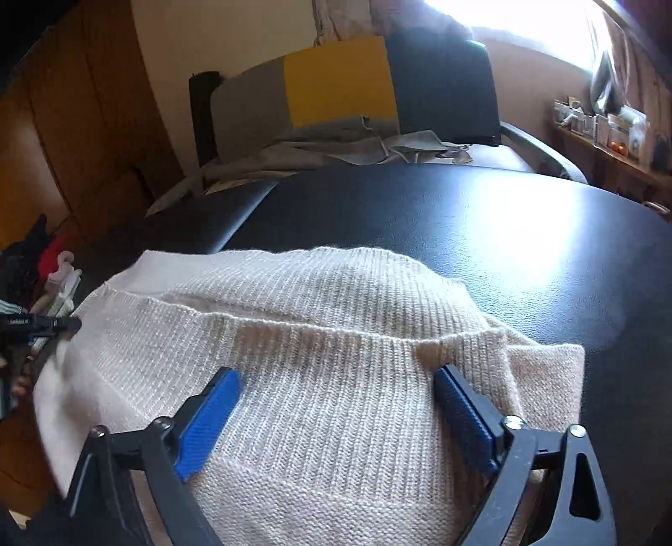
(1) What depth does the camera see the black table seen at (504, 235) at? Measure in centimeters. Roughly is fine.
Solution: I'd say 22cm.
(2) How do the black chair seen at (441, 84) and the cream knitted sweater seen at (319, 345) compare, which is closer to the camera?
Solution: It's the cream knitted sweater.
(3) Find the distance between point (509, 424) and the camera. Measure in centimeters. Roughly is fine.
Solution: It's about 6cm away.
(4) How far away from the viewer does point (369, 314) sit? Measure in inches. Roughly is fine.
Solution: About 6in.
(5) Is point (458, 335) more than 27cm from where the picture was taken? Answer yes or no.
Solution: No
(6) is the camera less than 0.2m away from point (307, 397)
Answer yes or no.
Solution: Yes
